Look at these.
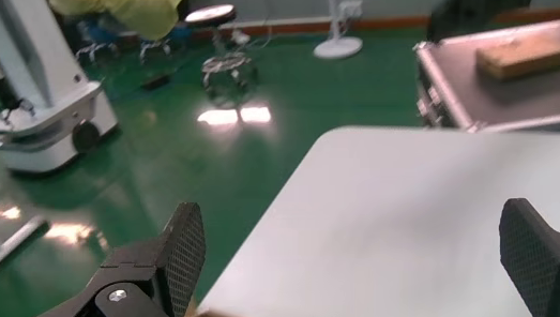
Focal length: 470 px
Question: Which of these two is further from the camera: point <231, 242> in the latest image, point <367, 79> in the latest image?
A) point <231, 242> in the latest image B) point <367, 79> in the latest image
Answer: B)

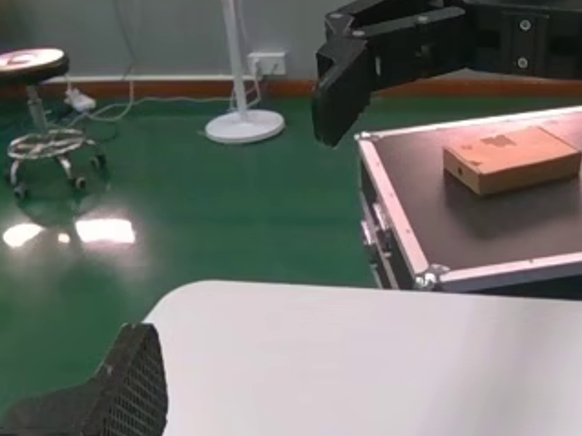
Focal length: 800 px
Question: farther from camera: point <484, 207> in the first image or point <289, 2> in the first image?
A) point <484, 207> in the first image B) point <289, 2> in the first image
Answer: B)

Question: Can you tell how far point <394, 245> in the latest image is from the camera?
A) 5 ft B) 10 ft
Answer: A)

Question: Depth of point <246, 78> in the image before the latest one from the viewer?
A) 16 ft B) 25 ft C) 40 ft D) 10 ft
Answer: D)

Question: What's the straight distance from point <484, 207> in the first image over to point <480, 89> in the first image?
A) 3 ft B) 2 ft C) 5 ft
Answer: A)

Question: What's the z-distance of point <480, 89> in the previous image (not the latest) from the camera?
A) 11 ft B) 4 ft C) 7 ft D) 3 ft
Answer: B)

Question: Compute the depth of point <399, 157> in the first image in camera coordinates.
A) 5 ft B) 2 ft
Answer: B)

